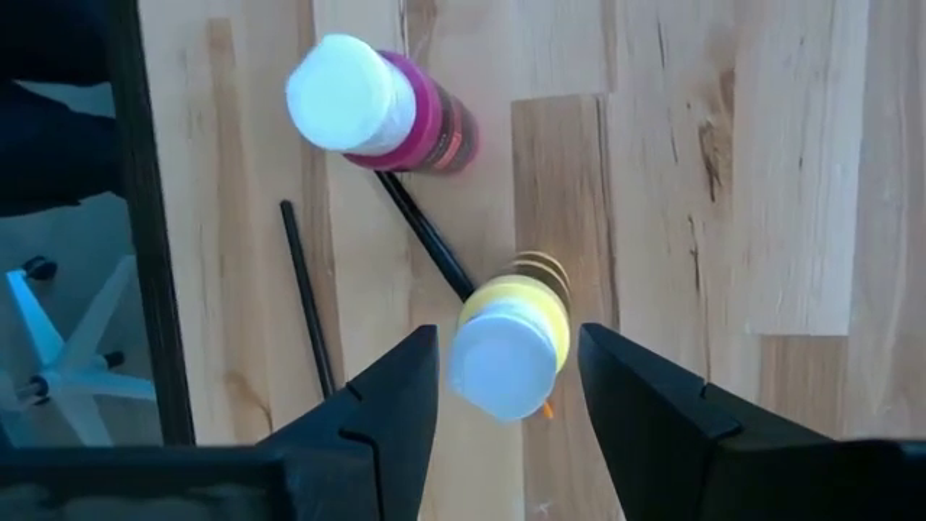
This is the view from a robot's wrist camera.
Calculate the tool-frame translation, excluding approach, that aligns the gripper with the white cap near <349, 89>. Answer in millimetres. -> 40mm left, 55mm up
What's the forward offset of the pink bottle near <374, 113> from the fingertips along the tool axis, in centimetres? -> 2.1cm
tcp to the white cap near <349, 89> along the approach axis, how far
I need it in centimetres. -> 2.2cm
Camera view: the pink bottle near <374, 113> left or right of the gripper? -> left
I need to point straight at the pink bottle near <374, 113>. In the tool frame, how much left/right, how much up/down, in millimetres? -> 34mm left, 49mm up
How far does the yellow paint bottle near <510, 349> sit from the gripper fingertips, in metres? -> 0.003m
